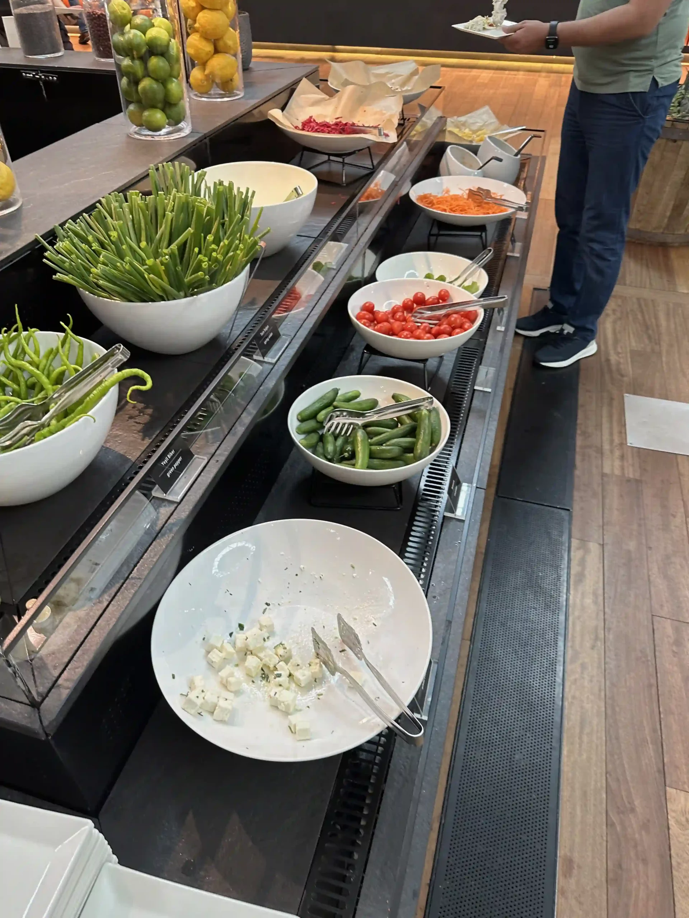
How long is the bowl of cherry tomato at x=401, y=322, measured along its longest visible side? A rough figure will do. about 0.3 meters
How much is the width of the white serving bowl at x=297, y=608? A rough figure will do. about 0.4 meters
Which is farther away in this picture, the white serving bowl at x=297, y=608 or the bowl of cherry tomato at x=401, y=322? the bowl of cherry tomato
